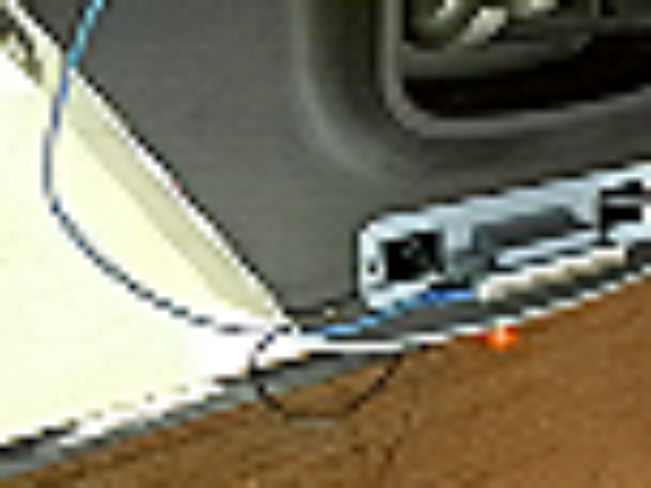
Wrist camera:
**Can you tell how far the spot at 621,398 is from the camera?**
47.7 in

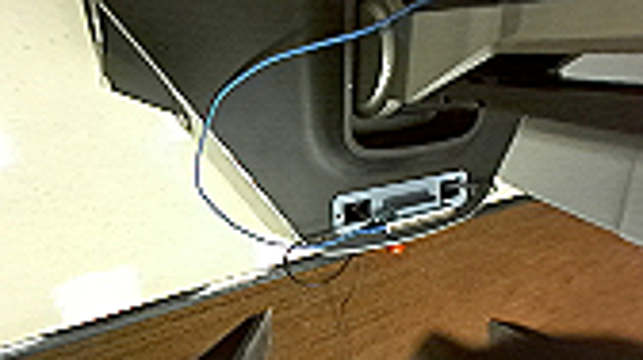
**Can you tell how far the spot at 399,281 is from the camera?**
43.7 in

